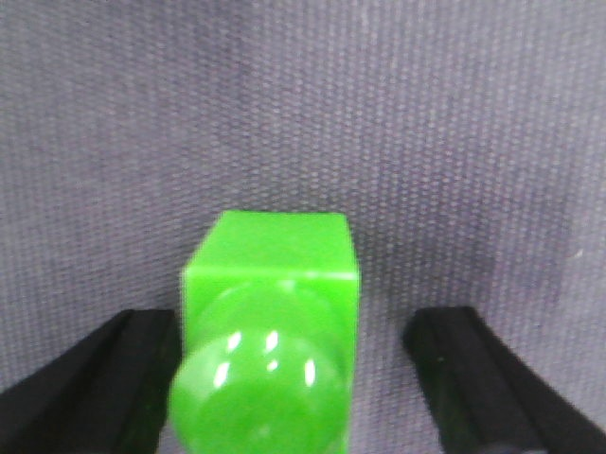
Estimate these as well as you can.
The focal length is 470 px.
sensor-to-spot at pixel column 482, row 416 distance ... 7.4 cm.
the green block near column 274, row 260 to the spot at pixel column 522, row 166 dist ... 6.1 cm.
range to the green block near column 274, row 260 ... 8.7 cm.
the spot at pixel column 447, row 172 z-depth ... 10.8 cm.
the spot at pixel column 158, row 47 z distance from camera ... 10.4 cm.
the spot at pixel column 158, row 47 distance from the spot at pixel column 101, row 281 ... 6.0 cm.
the spot at pixel column 455, row 402 vs the spot at pixel column 522, row 166 nearer camera ... The spot at pixel column 455, row 402.
